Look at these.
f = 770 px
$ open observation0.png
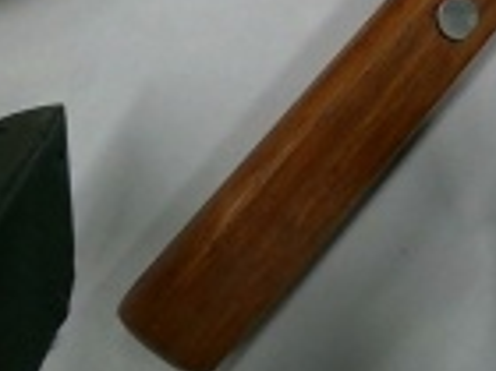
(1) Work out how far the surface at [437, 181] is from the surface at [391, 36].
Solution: 2.3 centimetres
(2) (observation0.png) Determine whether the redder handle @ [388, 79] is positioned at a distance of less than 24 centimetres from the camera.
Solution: Yes
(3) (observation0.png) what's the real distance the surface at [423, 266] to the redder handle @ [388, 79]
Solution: 2.9 centimetres
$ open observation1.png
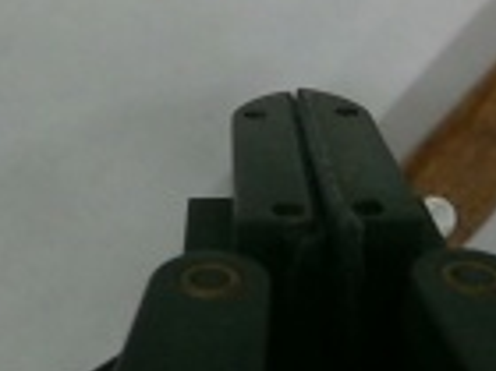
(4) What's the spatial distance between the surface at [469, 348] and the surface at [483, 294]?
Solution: 0.8 centimetres
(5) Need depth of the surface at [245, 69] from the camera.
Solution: 11.5 centimetres
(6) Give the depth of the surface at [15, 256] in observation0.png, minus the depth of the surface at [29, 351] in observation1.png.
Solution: -3.9 centimetres
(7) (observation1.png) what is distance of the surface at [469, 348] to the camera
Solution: 6.2 centimetres
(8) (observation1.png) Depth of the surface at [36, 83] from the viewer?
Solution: 11.4 centimetres
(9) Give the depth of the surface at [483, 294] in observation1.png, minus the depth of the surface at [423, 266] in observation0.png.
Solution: -4.7 centimetres
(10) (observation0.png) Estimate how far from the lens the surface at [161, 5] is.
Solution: 11.4 centimetres
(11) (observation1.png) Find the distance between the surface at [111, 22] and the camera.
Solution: 11.3 centimetres
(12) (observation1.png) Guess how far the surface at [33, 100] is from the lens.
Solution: 11.4 centimetres
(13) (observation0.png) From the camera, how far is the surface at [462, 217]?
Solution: 11.5 centimetres
